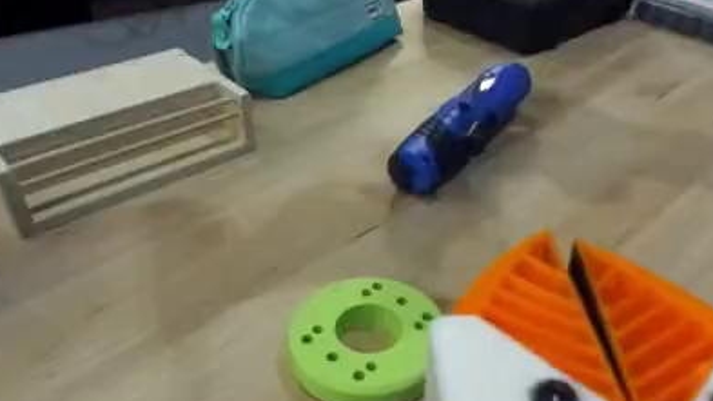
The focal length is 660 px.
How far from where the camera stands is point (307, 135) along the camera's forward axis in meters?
0.58

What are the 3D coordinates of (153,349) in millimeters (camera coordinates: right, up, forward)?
(-114, -84, 381)

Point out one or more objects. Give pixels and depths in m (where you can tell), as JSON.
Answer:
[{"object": "blue screwdriver", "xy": [459, 129], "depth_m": 0.515}, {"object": "lime-green ring", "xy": [363, 340]}]

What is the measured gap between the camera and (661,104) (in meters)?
0.64

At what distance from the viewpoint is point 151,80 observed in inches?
21.41

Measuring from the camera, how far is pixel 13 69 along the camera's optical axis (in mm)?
1296

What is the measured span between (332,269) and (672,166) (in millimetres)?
313

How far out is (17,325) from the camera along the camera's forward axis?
39.7cm

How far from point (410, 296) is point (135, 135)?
256mm

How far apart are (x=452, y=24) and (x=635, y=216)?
15.31 inches

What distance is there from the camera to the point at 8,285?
0.42 metres

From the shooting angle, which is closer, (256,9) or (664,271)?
(664,271)

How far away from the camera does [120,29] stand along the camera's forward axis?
4.734 feet

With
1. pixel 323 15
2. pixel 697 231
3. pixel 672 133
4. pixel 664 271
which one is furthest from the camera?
pixel 323 15

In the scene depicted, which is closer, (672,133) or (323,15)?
(672,133)

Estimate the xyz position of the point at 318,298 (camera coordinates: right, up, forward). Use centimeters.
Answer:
(-2.2, -5.7, 38.5)

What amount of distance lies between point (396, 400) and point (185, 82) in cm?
32.2

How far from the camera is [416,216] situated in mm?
483
